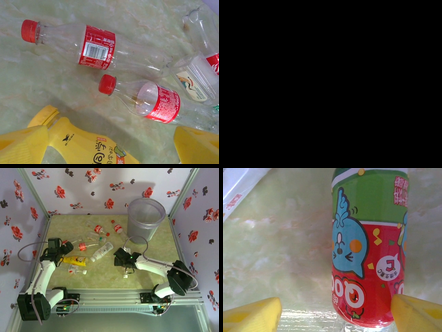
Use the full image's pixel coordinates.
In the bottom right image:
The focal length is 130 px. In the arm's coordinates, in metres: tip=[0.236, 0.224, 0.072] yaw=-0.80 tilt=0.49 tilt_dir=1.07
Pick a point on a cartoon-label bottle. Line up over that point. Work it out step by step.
Cartoon-label bottle: at (366, 253)
Spot straight below the gripper: (337, 297)
Error right in the image ≈ 0.021 m
Error up in the image ≈ 0.034 m
Image right, in the arm's axes = (cos(yaw), sin(yaw)) = (cos(-0.80), sin(-0.80)) = (0.697, -0.717)
Image up, in the arm's axes = (-sin(yaw), cos(yaw)) = (0.717, 0.697)
Move = error right × image right + error up × image up = 0.021 × (0.697, -0.717) + 0.034 × (0.717, 0.697) = (0.039, 0.009) m
New position = tip + move = (0.236, 0.224) + (0.039, 0.009) = (0.275, 0.233) m
Distance to move = √(0.039² + 0.009²) = 0.040 m
Already lined up (within 0.02 m)? 0.040 ≥ 0.02, so no
